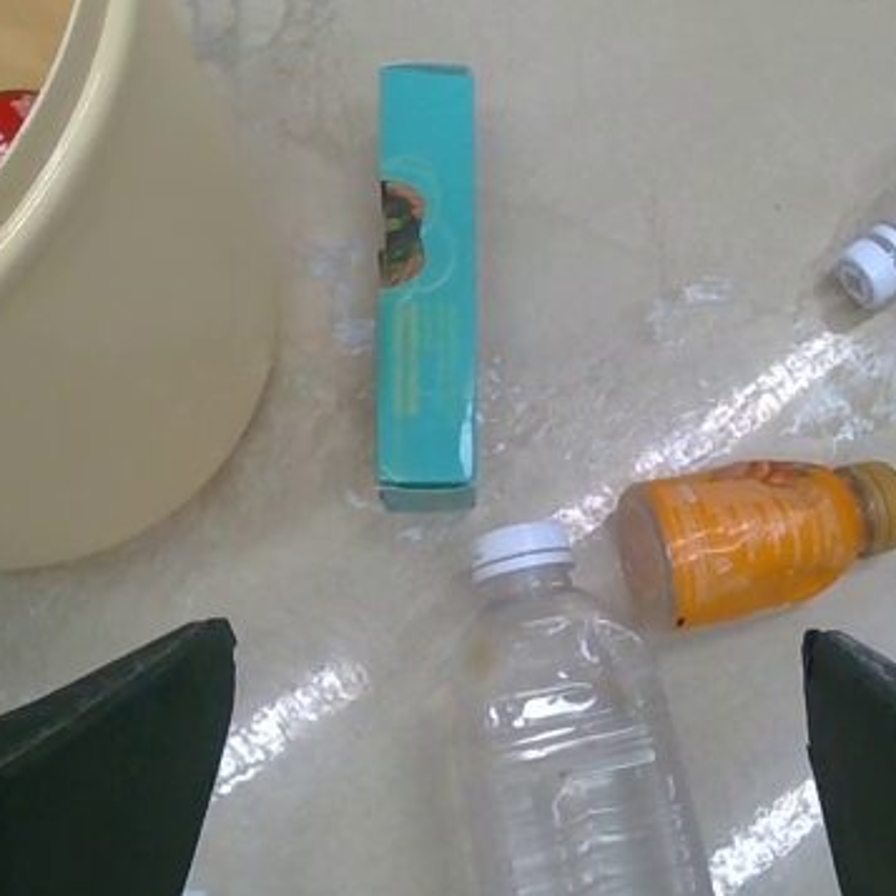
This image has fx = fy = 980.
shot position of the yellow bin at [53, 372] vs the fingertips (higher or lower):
higher
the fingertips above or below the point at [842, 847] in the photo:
above
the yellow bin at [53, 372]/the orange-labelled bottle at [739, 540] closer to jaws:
the yellow bin
